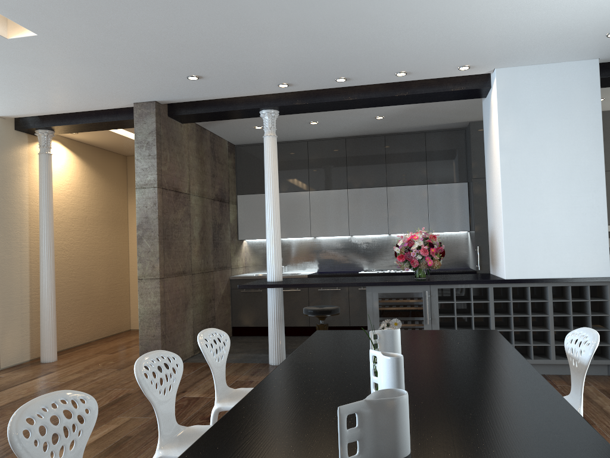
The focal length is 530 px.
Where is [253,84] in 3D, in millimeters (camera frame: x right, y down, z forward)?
(-530, -1480, 5433)

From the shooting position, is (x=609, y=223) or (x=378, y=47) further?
(x=609, y=223)

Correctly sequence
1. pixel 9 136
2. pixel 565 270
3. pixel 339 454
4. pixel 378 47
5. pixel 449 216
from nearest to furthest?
1. pixel 339 454
2. pixel 378 47
3. pixel 565 270
4. pixel 9 136
5. pixel 449 216

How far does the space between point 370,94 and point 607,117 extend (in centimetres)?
359

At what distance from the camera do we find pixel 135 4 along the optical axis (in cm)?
359

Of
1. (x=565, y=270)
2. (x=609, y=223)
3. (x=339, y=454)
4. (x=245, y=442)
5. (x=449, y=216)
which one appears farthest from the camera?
(x=449, y=216)

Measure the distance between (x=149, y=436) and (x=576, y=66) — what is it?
16.2ft

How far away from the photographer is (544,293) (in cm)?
521

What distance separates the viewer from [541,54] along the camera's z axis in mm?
4830

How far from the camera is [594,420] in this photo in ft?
12.4

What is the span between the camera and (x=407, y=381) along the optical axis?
2224mm

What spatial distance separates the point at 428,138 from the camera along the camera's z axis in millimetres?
7907

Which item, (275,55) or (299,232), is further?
(299,232)

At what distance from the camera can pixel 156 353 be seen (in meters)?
2.56

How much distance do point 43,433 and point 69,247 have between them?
406cm

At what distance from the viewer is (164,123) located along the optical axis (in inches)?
239

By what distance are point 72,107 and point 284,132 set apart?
288 cm

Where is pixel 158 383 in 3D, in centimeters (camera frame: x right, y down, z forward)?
(-67, 71, 242)

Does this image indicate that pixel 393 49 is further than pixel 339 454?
Yes

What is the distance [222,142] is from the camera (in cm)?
795

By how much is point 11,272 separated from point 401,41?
525 centimetres

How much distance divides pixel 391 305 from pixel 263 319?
9.91ft

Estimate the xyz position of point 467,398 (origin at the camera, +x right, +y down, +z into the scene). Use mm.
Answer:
(607, 629, 1967)
